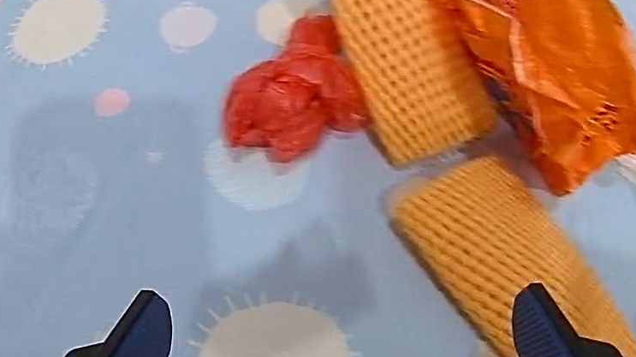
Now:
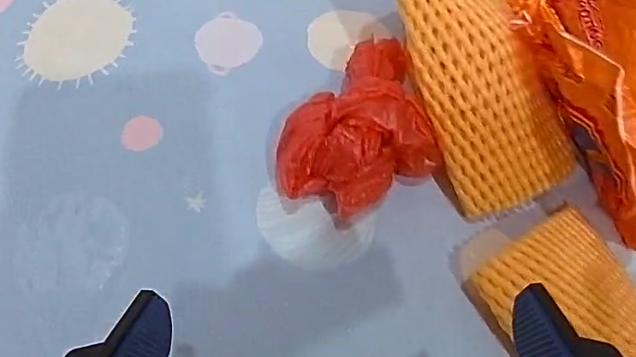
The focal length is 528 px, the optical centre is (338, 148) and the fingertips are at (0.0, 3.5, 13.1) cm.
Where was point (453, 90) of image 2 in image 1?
[374, 52]
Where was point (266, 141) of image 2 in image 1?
[217, 104]
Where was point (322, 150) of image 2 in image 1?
[257, 103]
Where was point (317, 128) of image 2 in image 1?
[254, 87]
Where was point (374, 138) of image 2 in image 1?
[302, 92]
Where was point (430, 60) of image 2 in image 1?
[353, 27]
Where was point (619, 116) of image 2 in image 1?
[516, 62]
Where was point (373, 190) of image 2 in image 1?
[305, 139]
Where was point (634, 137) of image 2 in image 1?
[531, 79]
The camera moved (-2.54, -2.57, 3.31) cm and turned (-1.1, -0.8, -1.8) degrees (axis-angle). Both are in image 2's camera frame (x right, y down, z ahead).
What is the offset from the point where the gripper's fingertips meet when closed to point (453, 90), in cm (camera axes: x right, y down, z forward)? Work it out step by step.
Same point in image 1: (374, 52)
Lens distortion: small
With the camera's turn undone = (374, 52) rotated by (1.1, 0.8, 1.8) degrees = (385, 43)
Parallax in x = 385 − 453 = -68 px
Pixels from centre = 385 − 338 = 47 px
Depth = (focal length × move right − pixels from centre × move ahead) / parallax = (528 × (-2.54) − 47 × 3.31) / (-68) = (-1341.12 − 155.57) / (-68) = -1496.69 / (-68) = 22.0 cm
Right of the camera = (x − centre x) × depth / focal length = (453 − 338) × 22.0 / 528 = 4.8 cm
Down from the camera = (y − centre y) × depth / focal length = (90 − 148) × 22.0 / 528 = -2.4 cm
Offset = (right, down, depth) − fingertips = (4.8, -2.4, 22.0) − (0.0, 3.5, 13.1) = (4.8, -5.9, 8.9) cm
Between the fingers? no
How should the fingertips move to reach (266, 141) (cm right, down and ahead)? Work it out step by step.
Same point in image 1: (217, 104)
Lens distortion: small
With the camera's turn undone = (217, 104) rotated by (1.1, 0.8, 1.8) degrees = (226, 90)
Parallax in y = 90 − 141 = -51 px
Pixels from centre = 90 − 148 = -58 px
Depth = (focal length × move down − pixels from centre × move ahead) / parallax = (528 × (-2.57) − (-58) × 3.31) / (-51) = (-1356.96 − (-191.98)) / (-51) = -1164.98 / (-51) = 22.8 cm
Right of the camera = (x − centre x) × depth / focal length = (266 − 338) × 22.8 / 528 = -3.1 cm
Down from the camera = (y − centre y) × depth / focal length = (141 − 148) × 22.8 / 528 = -0.3 cm
Offset = (right, down, depth) − fingertips = (-3.1, -0.3, 22.8) − (0.0, 3.5, 13.1) = (-3.1, -3.8, 9.7) cm
Between the fingers? no
